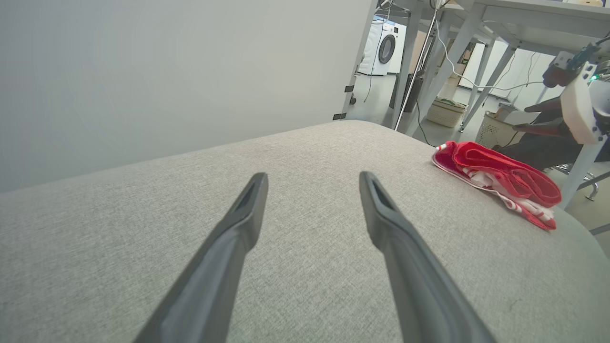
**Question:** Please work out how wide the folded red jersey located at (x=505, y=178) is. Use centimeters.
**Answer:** I'd estimate 5.6 cm.

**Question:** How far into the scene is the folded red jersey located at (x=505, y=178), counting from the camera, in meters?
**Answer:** Depth: 0.318 m.

